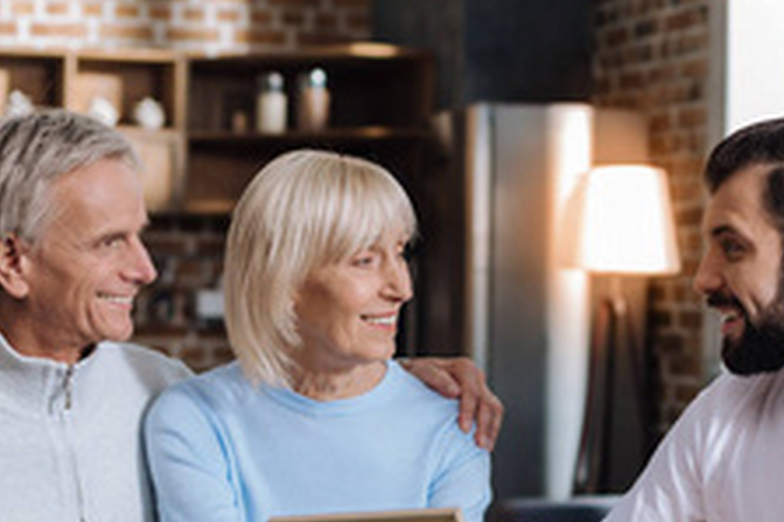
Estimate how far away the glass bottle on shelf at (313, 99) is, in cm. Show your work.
Edge pixels: (315, 67), (312, 133)
Physical size ≈ 24.7 cm
Apparent size = √((315 − 312)² + (133 − 67)²) = 66 px
Focal length ≈ 1910 px
Distance = focal length × physical size / apparent size = 1910 × 24.7 / 66 = 714.8 cm
